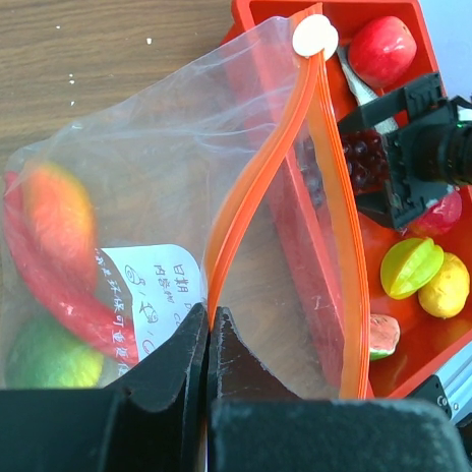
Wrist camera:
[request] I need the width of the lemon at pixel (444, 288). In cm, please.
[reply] Just about 5.2 cm.
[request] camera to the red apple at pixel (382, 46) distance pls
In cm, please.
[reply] The camera is 47.8 cm from the red apple at pixel (382, 46).
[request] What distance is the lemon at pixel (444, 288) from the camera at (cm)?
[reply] Somewhere near 51.0 cm.
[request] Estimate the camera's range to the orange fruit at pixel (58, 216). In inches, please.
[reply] It's about 12.3 in away.
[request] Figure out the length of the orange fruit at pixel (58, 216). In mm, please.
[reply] I'd say 89 mm.
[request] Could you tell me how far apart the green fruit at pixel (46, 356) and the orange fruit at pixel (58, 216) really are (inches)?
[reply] Around 4.3 in, point to point.
